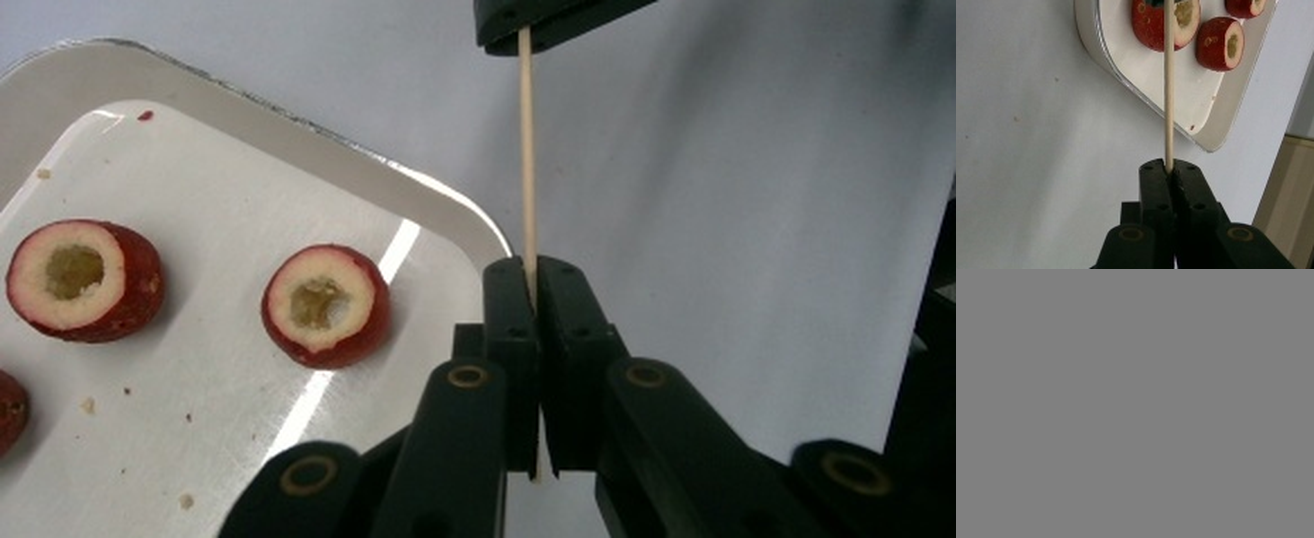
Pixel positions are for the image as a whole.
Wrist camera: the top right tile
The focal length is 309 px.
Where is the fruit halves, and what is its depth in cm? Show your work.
Pixel: (1219, 42)
Edges: (1219, 17), (1219, 71)
Apparent size = 71 − 17 = 54 px
Real size ≈ 2.9 cm
Distance = focal length × real size ÷ apparent size = 309 × 2.9 ÷ 54 = 16.6 cm
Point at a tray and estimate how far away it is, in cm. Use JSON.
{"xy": [1209, 130], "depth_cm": 21.5}
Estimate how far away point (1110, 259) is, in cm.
6.0
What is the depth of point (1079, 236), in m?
0.150
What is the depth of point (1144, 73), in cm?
15.1
